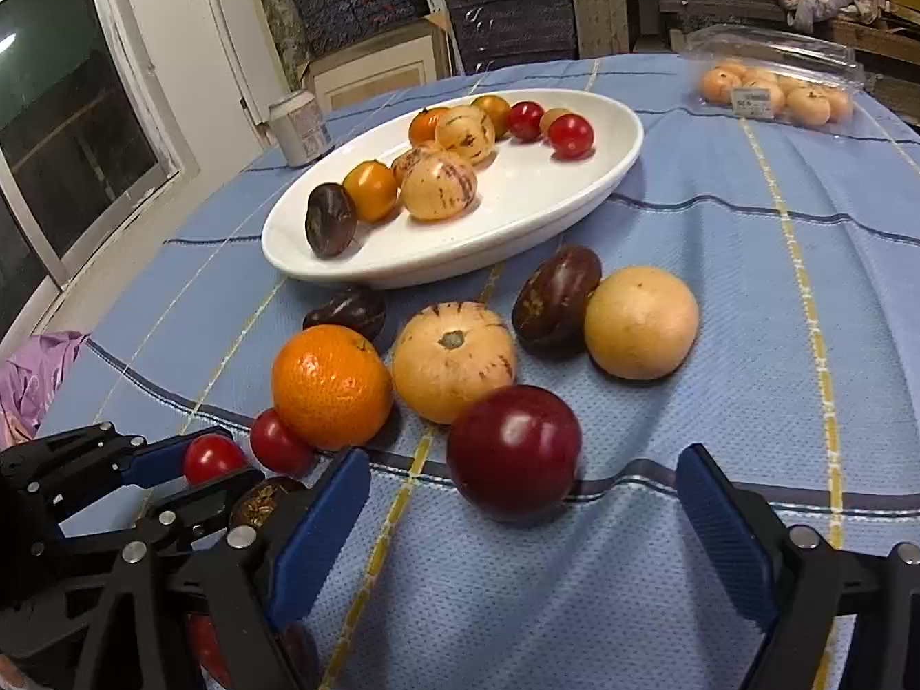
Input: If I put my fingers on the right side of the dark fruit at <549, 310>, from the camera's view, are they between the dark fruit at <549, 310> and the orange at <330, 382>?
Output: no
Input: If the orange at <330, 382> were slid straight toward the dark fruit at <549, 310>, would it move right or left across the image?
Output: right
